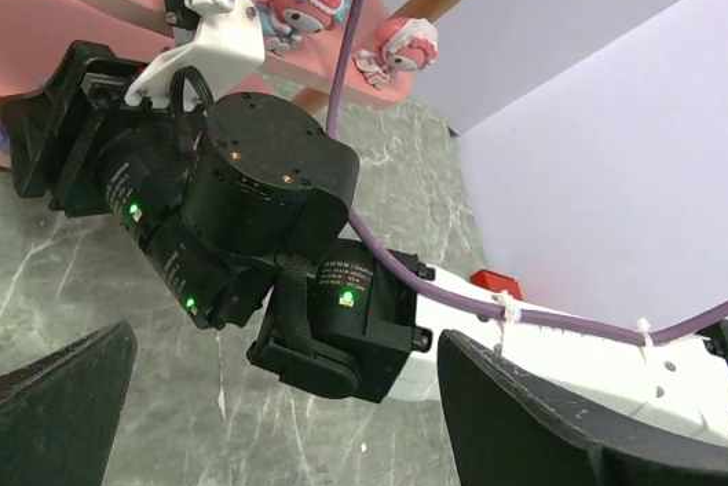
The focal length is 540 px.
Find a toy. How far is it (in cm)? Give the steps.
Position in the image: (406, 43)
Endpoints: (358, 67), (436, 30)
Span in pixels = sqrt((436 - 358)**2 + (67 - 30)**2) = 86 px
True span ~ 6.5 cm
Distance = focal length * true span / span in pixels = 540 * 6.5 / 86 = 40.8 cm
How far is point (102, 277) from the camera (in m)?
0.423
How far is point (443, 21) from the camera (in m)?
0.859
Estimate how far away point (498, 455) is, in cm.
10.1
